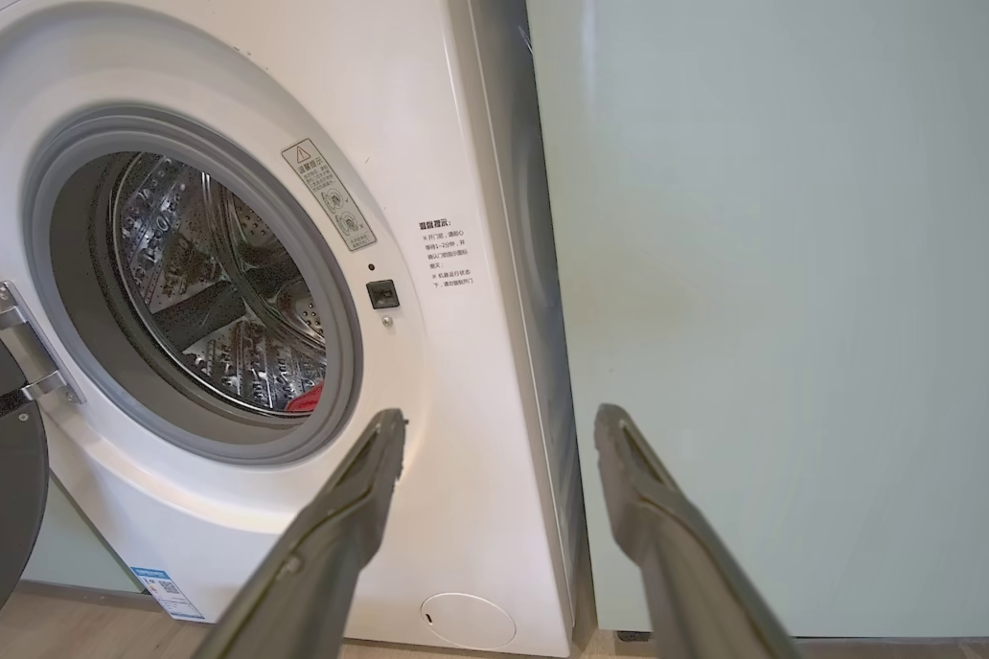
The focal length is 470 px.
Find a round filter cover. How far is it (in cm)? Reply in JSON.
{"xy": [468, 620], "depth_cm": 52.7}
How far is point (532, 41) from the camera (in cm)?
26.2
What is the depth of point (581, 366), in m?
0.351
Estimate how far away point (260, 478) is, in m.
0.505
